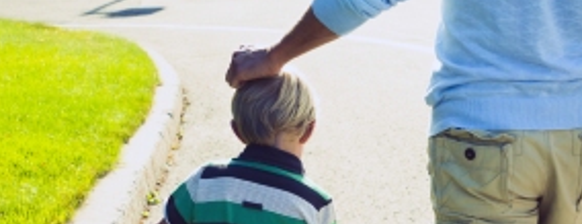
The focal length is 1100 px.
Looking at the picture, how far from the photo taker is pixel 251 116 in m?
2.81

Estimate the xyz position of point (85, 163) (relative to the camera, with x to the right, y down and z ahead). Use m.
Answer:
(-1.12, 0.28, 6.06)

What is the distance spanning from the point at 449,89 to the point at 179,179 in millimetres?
4083

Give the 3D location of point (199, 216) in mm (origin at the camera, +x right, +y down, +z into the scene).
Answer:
(-237, 272, 2877)

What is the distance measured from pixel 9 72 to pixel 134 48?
7.05ft

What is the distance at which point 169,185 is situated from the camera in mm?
6317

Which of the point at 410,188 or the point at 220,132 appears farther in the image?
the point at 220,132

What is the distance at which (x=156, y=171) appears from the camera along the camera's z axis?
649 cm

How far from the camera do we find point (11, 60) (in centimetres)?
1019

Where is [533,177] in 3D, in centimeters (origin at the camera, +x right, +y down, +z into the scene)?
(55, 15, 247)

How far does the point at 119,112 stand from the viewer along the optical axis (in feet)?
24.9

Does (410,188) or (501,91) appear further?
(410,188)

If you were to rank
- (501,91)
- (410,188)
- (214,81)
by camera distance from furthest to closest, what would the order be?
(214,81) > (410,188) > (501,91)

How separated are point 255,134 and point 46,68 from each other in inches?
281

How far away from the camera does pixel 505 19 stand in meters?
2.42

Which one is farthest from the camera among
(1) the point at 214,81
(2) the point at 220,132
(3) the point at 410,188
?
(1) the point at 214,81

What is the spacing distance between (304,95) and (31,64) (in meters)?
7.45

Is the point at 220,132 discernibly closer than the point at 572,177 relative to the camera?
No

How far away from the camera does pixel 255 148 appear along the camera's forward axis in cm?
284

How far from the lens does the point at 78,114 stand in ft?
24.6

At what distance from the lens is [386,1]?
97.9 inches

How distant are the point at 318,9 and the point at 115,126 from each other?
474 cm

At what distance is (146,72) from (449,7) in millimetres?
7188
